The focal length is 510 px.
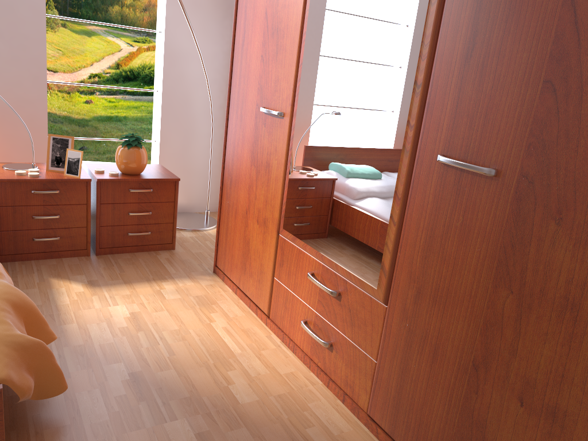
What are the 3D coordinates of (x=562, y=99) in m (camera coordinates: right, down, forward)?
(0.55, -0.25, 1.05)

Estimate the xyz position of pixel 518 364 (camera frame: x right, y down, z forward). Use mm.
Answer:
(513, 328, 1162)

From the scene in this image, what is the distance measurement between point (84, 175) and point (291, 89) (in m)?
1.31

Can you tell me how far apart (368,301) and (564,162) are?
759mm

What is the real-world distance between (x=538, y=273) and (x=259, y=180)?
133 cm

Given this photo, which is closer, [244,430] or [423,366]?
[423,366]

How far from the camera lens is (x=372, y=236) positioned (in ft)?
5.16

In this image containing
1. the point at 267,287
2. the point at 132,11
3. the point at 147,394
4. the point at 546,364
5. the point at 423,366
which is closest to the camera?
the point at 546,364

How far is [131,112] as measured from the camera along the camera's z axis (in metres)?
5.07

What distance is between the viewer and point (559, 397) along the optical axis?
1082 mm

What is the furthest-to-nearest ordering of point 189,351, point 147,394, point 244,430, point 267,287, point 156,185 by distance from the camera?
point 156,185, point 267,287, point 189,351, point 147,394, point 244,430

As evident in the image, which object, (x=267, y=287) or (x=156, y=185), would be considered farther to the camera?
(x=156, y=185)

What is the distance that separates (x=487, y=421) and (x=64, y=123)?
4779 millimetres

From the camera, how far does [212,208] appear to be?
3785 mm

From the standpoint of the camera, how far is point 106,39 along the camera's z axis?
482 cm

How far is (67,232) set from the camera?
2.63 m

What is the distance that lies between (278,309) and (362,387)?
57 cm

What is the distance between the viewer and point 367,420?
1644 millimetres

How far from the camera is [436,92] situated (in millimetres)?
1336

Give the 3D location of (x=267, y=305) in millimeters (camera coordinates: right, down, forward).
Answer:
(-113, 366, 2203)

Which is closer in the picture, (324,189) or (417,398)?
(417,398)

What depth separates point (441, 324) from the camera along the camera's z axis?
4.45 ft

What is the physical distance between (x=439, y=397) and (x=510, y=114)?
0.76 m
